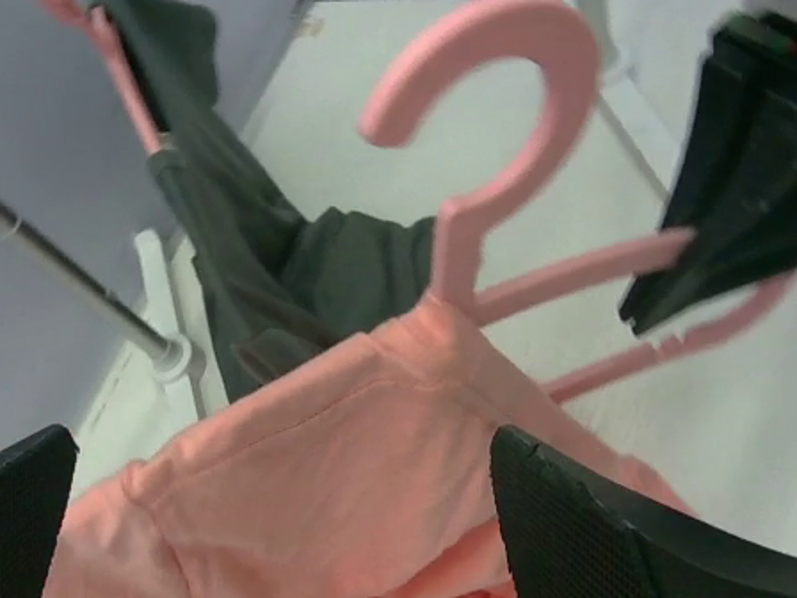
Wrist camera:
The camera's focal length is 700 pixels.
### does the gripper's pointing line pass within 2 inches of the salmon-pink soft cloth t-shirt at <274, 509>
no

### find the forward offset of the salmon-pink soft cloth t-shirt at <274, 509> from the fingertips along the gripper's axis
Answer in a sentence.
Only counting the approach direction, the salmon-pink soft cloth t-shirt at <274, 509> is forward of the fingertip plane by 2.0 inches.

